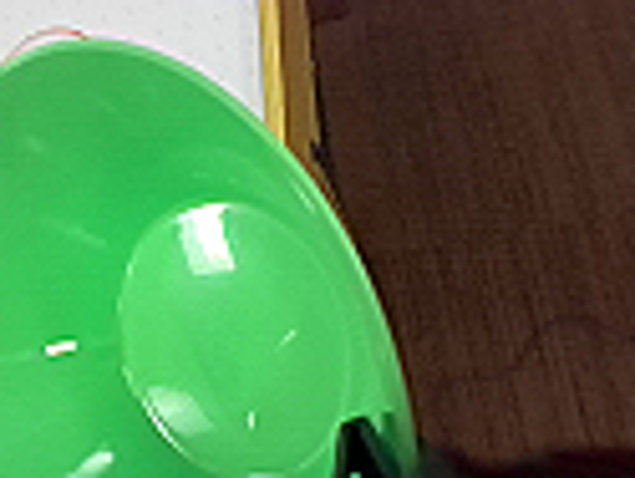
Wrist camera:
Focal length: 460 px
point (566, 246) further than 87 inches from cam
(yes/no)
no
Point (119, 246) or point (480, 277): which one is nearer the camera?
point (119, 246)
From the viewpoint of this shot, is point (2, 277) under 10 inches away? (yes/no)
yes
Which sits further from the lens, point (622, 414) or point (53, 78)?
point (622, 414)
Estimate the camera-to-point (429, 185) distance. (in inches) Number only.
41.7
